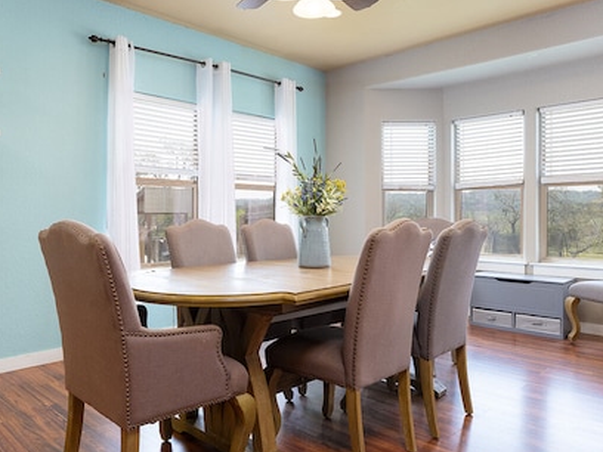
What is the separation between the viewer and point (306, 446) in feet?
7.34

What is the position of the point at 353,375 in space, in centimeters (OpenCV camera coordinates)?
(20, 59, 193)

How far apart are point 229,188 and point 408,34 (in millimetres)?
2204

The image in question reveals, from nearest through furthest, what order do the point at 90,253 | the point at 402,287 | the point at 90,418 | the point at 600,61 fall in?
the point at 90,253, the point at 402,287, the point at 90,418, the point at 600,61

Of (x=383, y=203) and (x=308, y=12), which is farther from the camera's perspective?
(x=383, y=203)

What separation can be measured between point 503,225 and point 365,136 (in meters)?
1.72

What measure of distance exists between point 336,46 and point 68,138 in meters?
2.73

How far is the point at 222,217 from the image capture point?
4328 mm

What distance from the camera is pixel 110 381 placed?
1561 millimetres

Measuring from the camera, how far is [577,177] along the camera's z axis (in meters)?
4.63

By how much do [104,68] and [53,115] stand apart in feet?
1.88

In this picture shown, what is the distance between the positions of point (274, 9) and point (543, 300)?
339 cm

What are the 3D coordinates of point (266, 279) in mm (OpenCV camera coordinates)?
(-164, 248, 2214)

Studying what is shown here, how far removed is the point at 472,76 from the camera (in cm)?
492

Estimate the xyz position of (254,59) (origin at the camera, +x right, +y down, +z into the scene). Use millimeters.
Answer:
(-483, -1701, 4854)

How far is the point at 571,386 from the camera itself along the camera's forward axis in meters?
3.10

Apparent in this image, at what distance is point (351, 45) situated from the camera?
4.79 meters

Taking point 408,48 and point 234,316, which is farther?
point 408,48

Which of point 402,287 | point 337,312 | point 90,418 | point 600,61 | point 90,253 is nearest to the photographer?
point 90,253

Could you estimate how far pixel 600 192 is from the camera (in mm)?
4570

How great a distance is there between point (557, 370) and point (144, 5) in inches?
161

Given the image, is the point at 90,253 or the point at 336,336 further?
the point at 336,336

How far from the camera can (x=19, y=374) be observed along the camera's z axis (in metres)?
3.15
